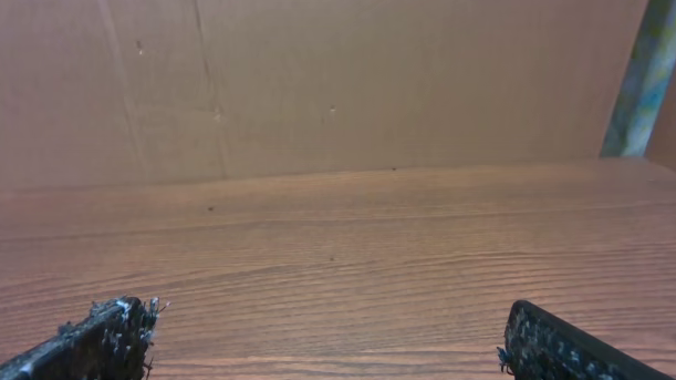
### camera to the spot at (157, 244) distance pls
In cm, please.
Roughly 46.0 cm from the viewpoint.

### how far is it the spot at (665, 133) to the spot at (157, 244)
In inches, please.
roughly 31.3 in

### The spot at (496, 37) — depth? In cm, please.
Close to 55.1 cm.

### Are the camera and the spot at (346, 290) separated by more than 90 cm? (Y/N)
N.

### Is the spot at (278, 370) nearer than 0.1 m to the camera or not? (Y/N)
N.

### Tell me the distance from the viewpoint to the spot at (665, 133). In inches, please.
Somewhere near 23.2 in.

